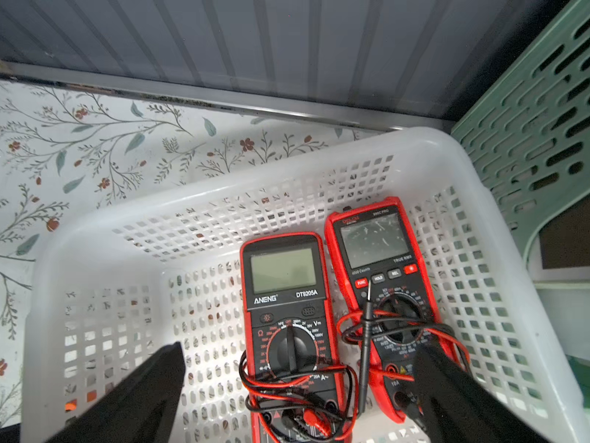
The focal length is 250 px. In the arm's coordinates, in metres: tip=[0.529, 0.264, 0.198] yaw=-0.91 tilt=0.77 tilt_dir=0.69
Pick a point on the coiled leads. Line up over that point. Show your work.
Coiled leads: pixel (296, 390)
Spot straight below the gripper: (308, 326)
Offset right in the picture ≈ -0.010 m
Offset up in the picture ≈ -0.048 m
Picture right, in the arm's axes = (cos(yaw), sin(yaw)) = (cos(-0.91), sin(-0.91)) = (0.614, -0.790)
Picture up, in the arm's axes = (-sin(yaw), cos(yaw)) = (0.790, 0.614)
Move = offset right · picture right + offset up · picture up = -0.010 · (0.614, -0.790) + (-0.048) · (0.790, 0.614) = (-0.044, -0.022) m
Target = tip + move = (0.529, 0.264) + (-0.044, -0.022) = (0.485, 0.242) m
Distance to move = √((-0.044)² + (-0.022)²) = 0.049 m
Already lined up (within 0.02 m)? 0.049 ≥ 0.02, so no
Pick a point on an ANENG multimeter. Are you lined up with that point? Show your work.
ANENG multimeter: pixel (287, 306)
Spot straight below the gripper: (308, 326)
Offset right in the picture ≈ -0.019 m
Offset up in the picture ≈ 0.016 m
Picture right, in the arm's axes = (cos(yaw), sin(yaw)) = (cos(-0.91), sin(-0.91)) = (0.614, -0.790)
Picture up, in the arm's axes = (-sin(yaw), cos(yaw)) = (0.790, 0.614)
Move = offset right · picture right + offset up · picture up = -0.019 · (0.614, -0.790) + 0.016 · (0.790, 0.614) = (0.001, 0.025) m
Target = tip + move = (0.529, 0.264) + (0.001, 0.025) = (0.530, 0.289) m
Distance to move = √(0.001² + 0.025²) = 0.025 m
Lined up (within 0.02 m)? 0.025 ≥ 0.02, so no
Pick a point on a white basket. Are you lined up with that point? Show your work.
White basket: pixel (226, 184)
Spot straight below the gripper: (308, 326)
Offset right in the picture ≈ -0.065 m
Offset up in the picture ≈ 0.104 m
Picture right, in the arm's axes = (cos(yaw), sin(yaw)) = (cos(-0.91), sin(-0.91)) = (0.614, -0.790)
Picture up, in the arm's axes = (-sin(yaw), cos(yaw)) = (0.790, 0.614)
Move = offset right · picture right + offset up · picture up = -0.065 · (0.614, -0.790) + 0.104 · (0.790, 0.614) = (0.042, 0.115) m
Target = tip + move = (0.529, 0.264) + (0.042, 0.115) = (0.571, 0.379) m
Distance to move = √(0.042² + 0.115²) = 0.122 m
Lined up (within 0.02 m)? 0.122 ≥ 0.02, so no
